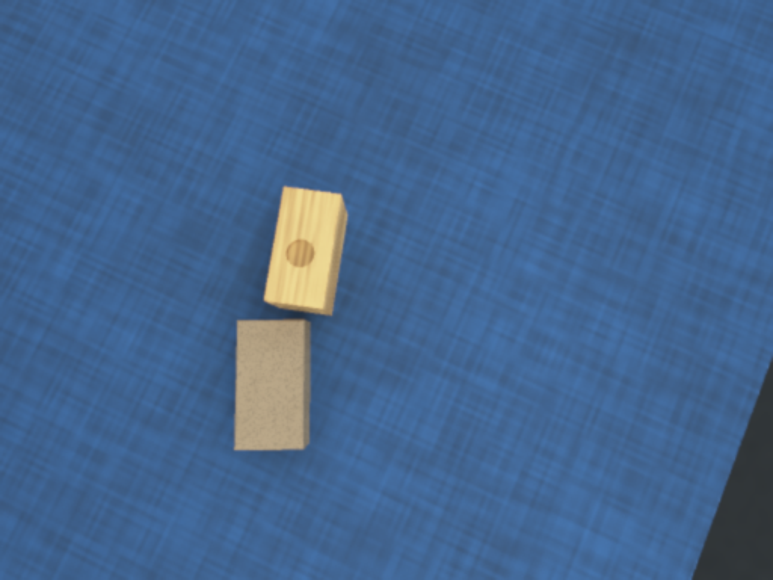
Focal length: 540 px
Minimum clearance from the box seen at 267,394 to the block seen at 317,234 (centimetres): 0.6 centimeters
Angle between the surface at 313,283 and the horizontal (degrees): 0 deg
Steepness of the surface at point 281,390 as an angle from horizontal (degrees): 0 deg
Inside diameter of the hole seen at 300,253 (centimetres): 1.5 centimeters
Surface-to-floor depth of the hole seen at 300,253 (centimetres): 0.4 centimeters
